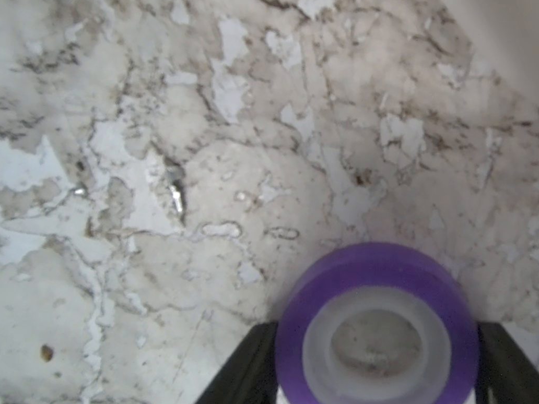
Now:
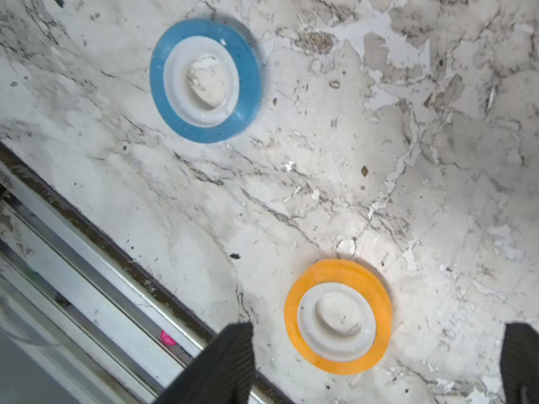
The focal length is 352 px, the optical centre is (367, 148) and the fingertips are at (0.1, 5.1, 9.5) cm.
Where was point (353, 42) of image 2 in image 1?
out of view
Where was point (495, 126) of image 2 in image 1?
[204, 237]
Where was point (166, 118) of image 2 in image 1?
out of view
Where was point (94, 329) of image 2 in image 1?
out of view
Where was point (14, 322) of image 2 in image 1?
out of view
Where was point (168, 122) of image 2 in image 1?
out of view
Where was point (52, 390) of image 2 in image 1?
out of view
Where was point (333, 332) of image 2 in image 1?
out of view
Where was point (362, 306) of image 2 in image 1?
out of view
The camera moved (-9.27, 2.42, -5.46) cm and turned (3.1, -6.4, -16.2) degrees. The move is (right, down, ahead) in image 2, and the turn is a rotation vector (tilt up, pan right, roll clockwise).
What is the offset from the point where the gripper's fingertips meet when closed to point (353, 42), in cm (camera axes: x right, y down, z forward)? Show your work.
Match in image 1: out of view, so can't triangulate
Estimated depth ≈ 15.6 cm
Right of the camera ≈ -0.6 cm
Down from the camera ≈ -4.4 cm
From the fingertips = (right, down, depth) − fingertips = (-0.6, -4.4, 15.6) − (0.1, 5.1, 9.5) = (-0.7, -9.5, 6.1) cm
Between the fingers? no
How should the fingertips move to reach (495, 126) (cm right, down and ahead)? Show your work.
Match in image 1: (204, 237)
Lens distortion: small
Without the rotation = (204, 237) rotated by (-3.1, 6.4, 16.2) degrees = (228, 210)
Disparity in x = 228 − 495 = -267 px
Pixels from centre = 228 − 367 = -139 px
Depth = (focal length × move right − pixels from centre × move ahead) ÷ disparity = (352 × (-9.27) − (-139) × (-5.46)) ÷ (-267) = (-3263.04 − 758.94) ÷ (-267) = -4021.98 ÷ (-267) = 15.1 cm
Right of the camera = (x − centre x) × depth ÷ focal length = (495 − 367) × 15.1 ÷ 352 = 5.5 cm
Down from the camera = (y − centre y) × depth ÷ focal length = (126 − 148) × 15.1 ÷ 352 = -0.9 cm
From the fingertips = (right, down, depth) − fingertips = (5.5, -0.9, 15.1) − (0.1, 5.1, 9.5) = (5.4, -6.0, 5.6) cm
Between the fingers? no
